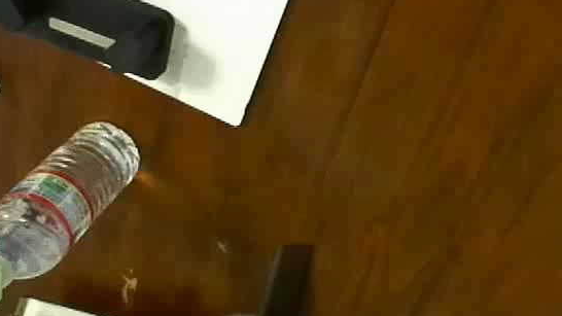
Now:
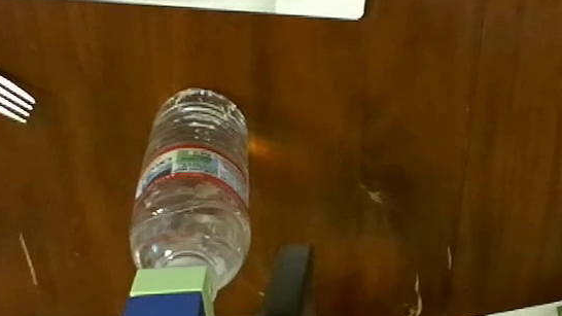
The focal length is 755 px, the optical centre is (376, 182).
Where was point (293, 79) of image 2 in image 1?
[182, 145]
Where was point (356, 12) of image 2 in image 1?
[235, 121]
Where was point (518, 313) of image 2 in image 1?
out of view
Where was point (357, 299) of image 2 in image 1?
[192, 310]
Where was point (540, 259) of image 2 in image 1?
out of view
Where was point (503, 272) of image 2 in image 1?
out of view
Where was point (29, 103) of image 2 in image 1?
out of view
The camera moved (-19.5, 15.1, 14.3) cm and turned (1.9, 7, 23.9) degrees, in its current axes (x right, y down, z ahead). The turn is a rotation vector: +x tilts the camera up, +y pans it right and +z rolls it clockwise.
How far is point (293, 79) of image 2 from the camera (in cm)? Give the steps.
In image 1: (182, 145)
Lens distortion: small
Without the rotation = (182, 145) rotated by (-1.9, -7, -23.9) degrees = (89, 273)
Parallax in x = 89 - 293 = -204 px
Pixels from centre = 89 - 376 = -287 px
Depth = (focal length · move right - pixels from centre · move ahead) / parallax = (755 · (-19.5) - (-287) · 14.3) / (-204) = (-14722.5 - (-4104.1)) / (-204) = -10618.4 / (-204) = 52.1 cm
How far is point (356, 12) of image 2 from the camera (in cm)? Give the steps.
In image 1: (235, 121)
Lens distortion: small
Without the rotation = (235, 121) rotated by (-1.9, -7, -23.9) degrees = (132, 228)
Parallax in x = 132 - 356 = -224 px
Pixels from centre = 132 - 376 = -244 px
Depth = (focal length · move right - pixels from centre · move ahead) / parallax = (755 · (-19.5) - (-244) · 14.3) / (-224) = (-14722.5 - (-3489.2)) / (-224) = -11233.3 / (-224) = 50.1 cm
